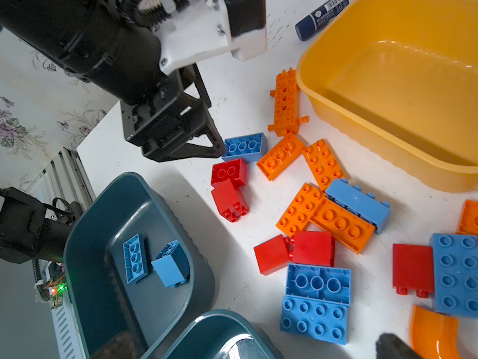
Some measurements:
Should an alarm that triggers when the blue brick at 457,270 is right of the gripper in the camera view stay silent? no
Moving the blue brick at 457,270 away from the photo's centre by pulling: which side is the puller on, right or left? right
